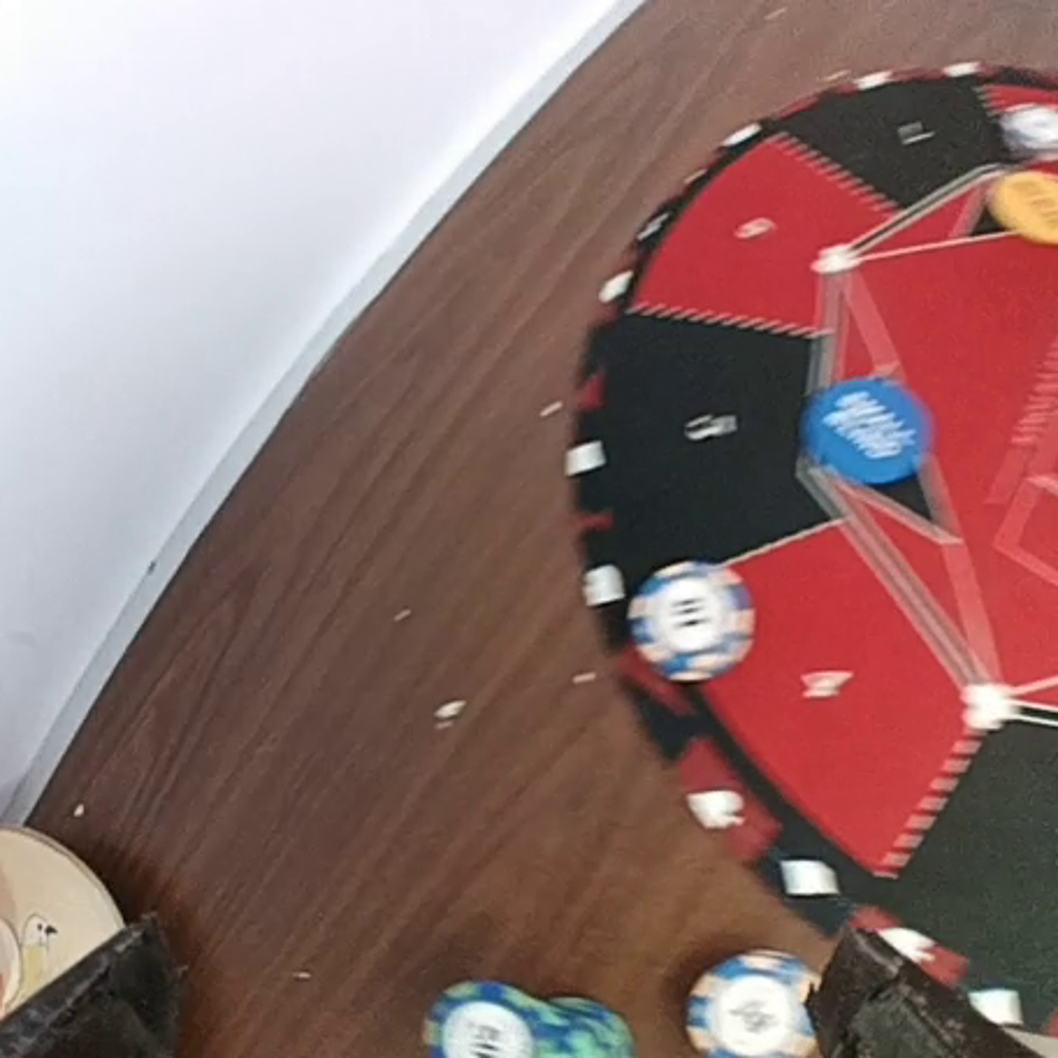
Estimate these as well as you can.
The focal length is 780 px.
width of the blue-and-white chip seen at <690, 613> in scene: 4.4 centimeters
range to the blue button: 28.1 centimeters
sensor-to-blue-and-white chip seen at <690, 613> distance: 27.4 centimeters
